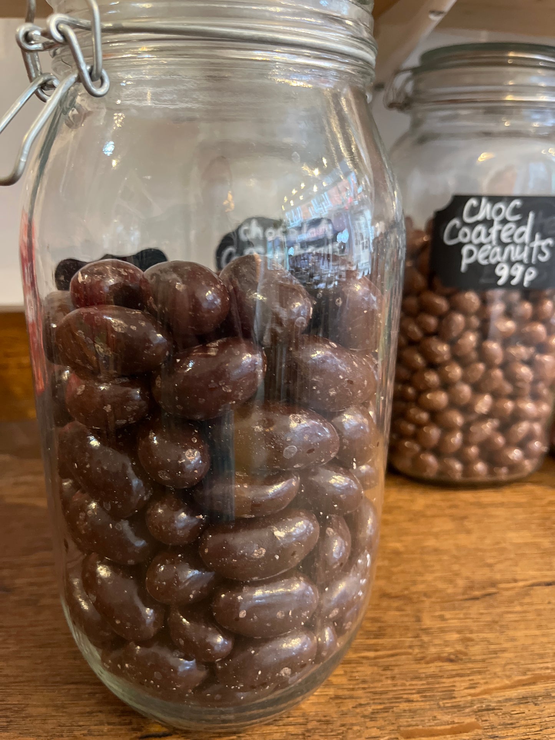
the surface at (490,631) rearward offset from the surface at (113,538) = 0.081 meters
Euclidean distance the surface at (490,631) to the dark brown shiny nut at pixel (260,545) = 0.142 meters
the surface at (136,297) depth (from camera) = 0.242 meters
